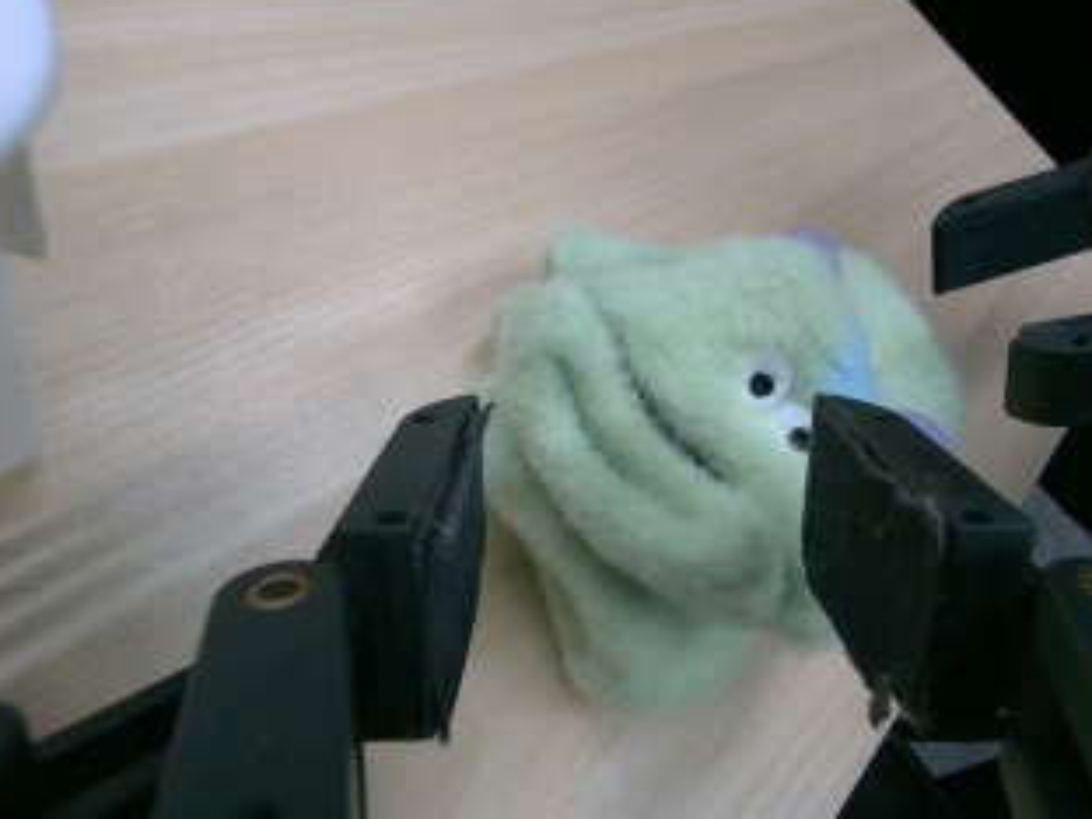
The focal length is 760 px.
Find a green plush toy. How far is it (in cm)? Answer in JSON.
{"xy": [673, 351], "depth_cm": 12.8}
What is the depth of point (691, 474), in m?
0.124
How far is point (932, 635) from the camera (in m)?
0.070
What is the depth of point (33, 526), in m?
0.113
